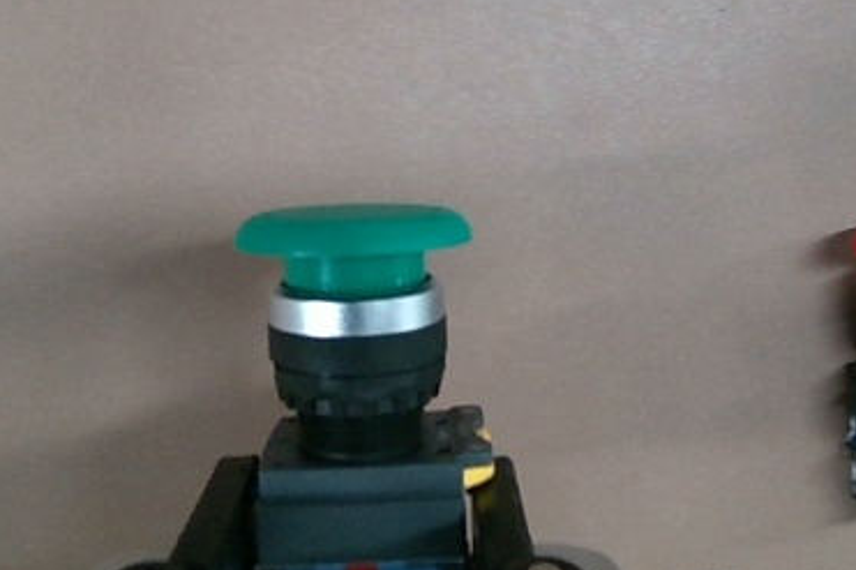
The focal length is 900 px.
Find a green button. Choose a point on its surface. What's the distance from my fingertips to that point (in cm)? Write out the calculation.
Where the fingertips would meet: pixel (364, 504), depth ≈ 16.4 cm
Green button: pixel (354, 250), depth ≈ 13.9 cm
Ahead = object depth − fingertip depth = 13.9 − 16.4 = -2.5 cm
Right of the fingertips ≈ 0.0 cm
Down from the fingertips ≈ -4.9 cm
Total distance = √(ahead² + right² + down²) = √((-2.5)² + 0.0² + (-4.9)²) = 5.5 cm
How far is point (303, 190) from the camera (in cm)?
23.5
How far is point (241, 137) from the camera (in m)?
0.234
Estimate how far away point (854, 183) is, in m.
0.238
